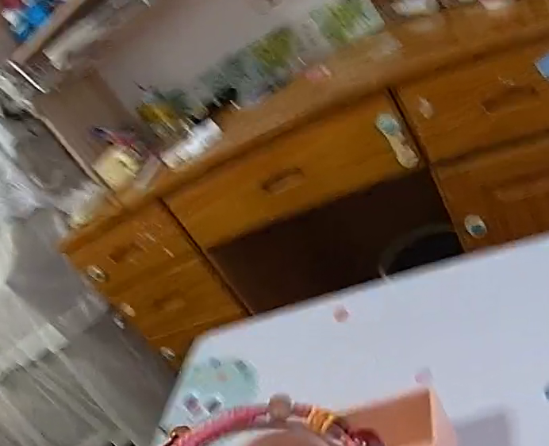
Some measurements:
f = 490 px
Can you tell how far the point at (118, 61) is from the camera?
~137.9 cm
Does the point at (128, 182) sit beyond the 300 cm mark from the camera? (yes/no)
no
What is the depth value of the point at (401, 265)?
~117.8 cm
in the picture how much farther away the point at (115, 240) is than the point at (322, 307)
~62.7 cm
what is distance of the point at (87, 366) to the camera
~118.4 cm
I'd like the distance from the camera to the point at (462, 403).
~26.6 cm
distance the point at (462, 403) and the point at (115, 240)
~92.2 cm
